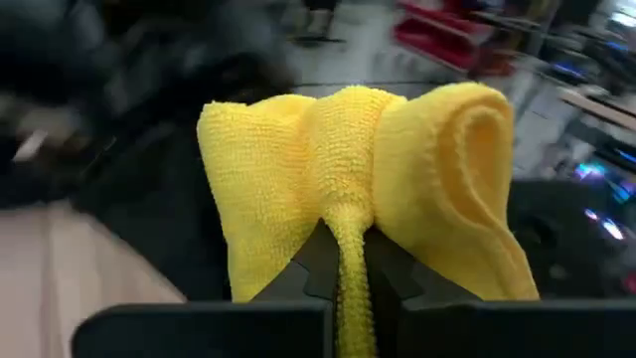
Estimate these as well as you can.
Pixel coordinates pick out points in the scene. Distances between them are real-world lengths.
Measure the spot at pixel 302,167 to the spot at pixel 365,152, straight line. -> I'd say 21 mm.
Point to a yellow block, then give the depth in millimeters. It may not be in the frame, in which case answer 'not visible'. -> not visible
